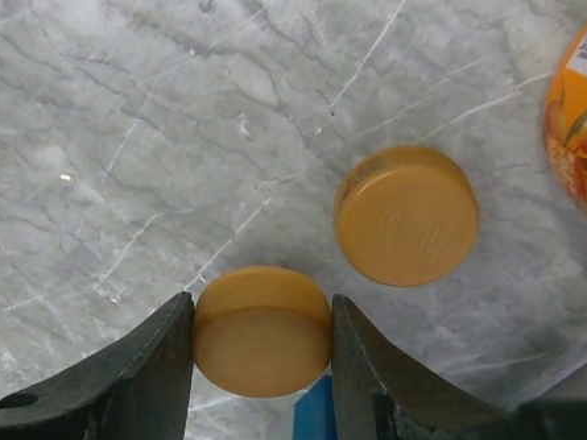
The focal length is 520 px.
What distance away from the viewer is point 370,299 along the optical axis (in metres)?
0.169

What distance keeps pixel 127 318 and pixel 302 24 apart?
0.112m

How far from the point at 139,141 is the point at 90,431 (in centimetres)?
9.8

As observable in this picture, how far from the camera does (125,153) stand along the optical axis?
149 millimetres

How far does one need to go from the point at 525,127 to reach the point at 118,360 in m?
0.118

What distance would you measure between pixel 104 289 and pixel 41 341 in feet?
0.122

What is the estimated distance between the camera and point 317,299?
13.0cm

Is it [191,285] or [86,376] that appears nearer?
[86,376]

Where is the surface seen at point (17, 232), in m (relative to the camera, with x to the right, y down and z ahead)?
(-0.088, 0.004, 0.163)

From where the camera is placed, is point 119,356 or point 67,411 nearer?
point 67,411

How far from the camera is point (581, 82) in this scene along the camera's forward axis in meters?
0.118

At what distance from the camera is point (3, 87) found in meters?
0.141

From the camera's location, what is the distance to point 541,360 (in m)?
0.178

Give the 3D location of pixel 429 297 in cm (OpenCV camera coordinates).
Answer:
(4.4, 2.5, 16.8)

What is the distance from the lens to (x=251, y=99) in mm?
141

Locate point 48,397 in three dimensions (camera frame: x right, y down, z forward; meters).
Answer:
(-0.035, 0.026, 0.072)

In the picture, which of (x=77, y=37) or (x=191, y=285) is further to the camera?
(x=191, y=285)

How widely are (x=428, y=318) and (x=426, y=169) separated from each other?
0.058m

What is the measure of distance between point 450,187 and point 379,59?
3.8cm

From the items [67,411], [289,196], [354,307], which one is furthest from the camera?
[289,196]

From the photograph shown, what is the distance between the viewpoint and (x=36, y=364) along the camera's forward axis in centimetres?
18.9

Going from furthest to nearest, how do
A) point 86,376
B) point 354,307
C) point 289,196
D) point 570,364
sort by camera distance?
point 570,364
point 289,196
point 354,307
point 86,376

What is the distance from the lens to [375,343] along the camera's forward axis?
0.102 m
